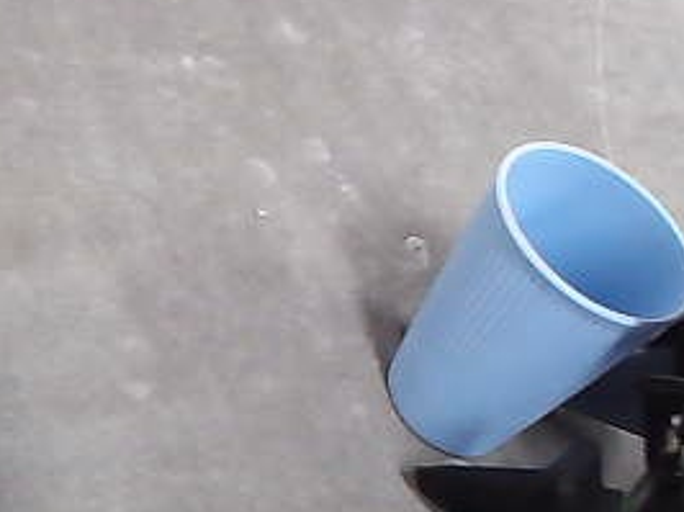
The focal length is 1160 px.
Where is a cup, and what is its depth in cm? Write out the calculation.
Location: (531, 307)
Opposite edges: (446, 261), (619, 362)
Size in pixels = √((619 − 446)² + (362 − 261)²) = 200 px
Actual size ≈ 7.1 cm
Depth = focal length × actual size / size in pixels = 1160 × 7.1 / 200 = 41.2 cm
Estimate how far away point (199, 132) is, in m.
0.510
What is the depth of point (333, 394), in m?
0.456
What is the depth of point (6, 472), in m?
0.372
